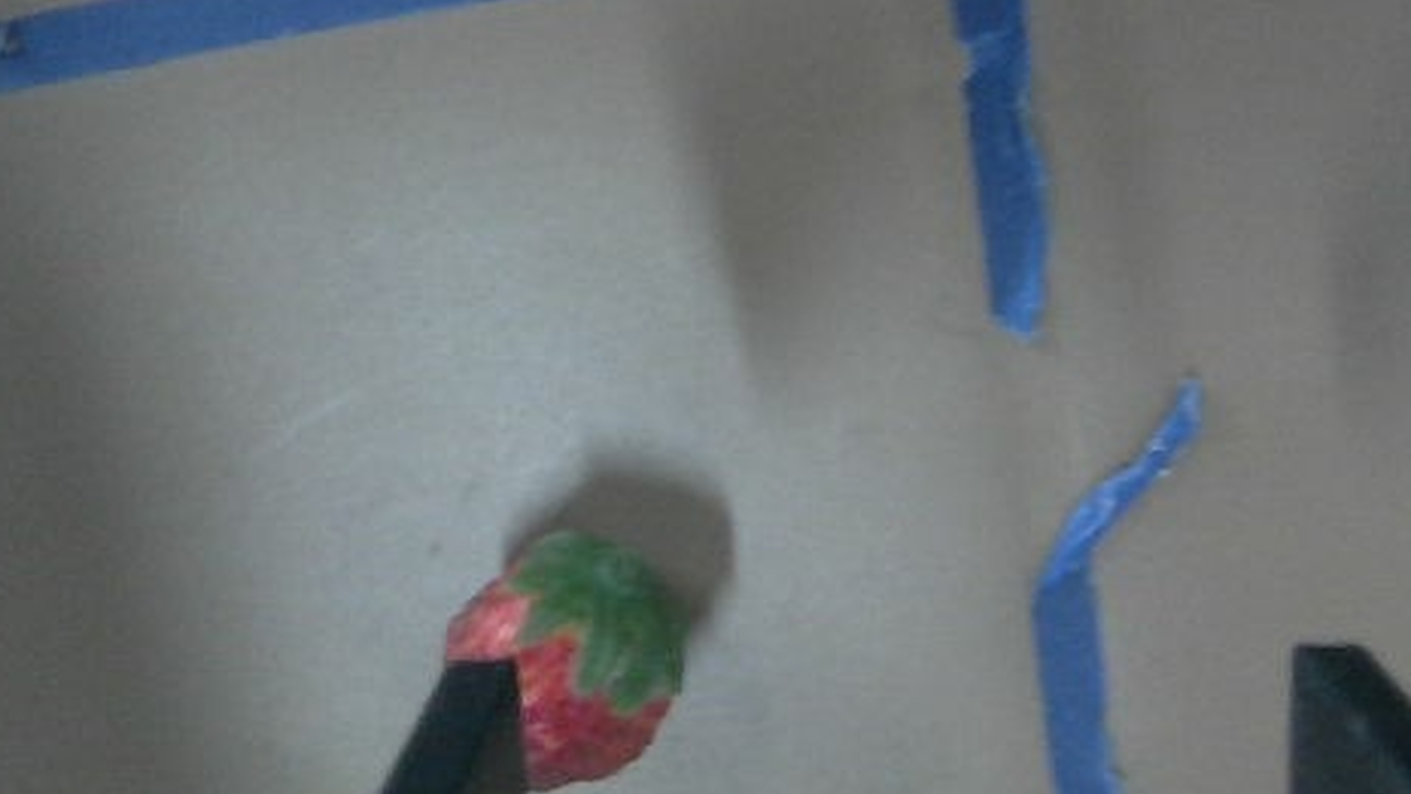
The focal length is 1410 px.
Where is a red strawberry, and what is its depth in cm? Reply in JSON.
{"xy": [588, 625], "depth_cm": 18.7}
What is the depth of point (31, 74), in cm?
20.0
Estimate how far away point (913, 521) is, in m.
0.20
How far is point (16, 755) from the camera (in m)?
0.22
